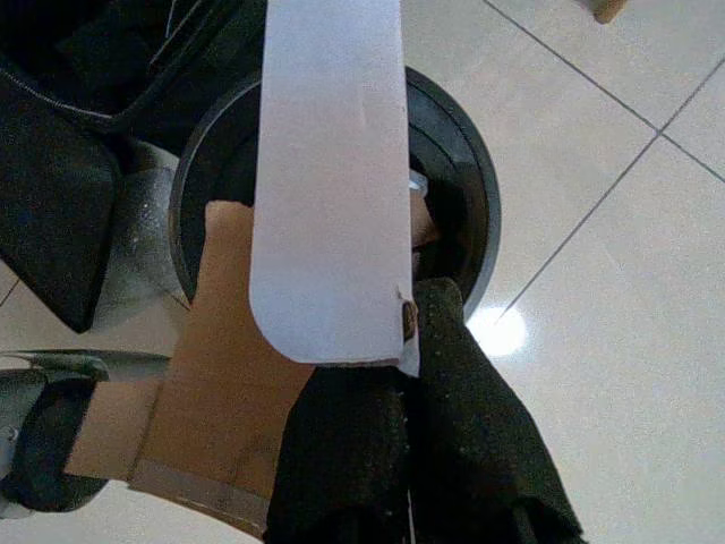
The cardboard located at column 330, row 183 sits 0.064 meters from the camera.
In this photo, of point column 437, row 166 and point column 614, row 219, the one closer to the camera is point column 437, row 166.
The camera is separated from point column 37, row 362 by 0.312 meters.
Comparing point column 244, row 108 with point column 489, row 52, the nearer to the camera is point column 244, row 108.
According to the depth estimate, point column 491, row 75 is 0.582 meters from the camera.
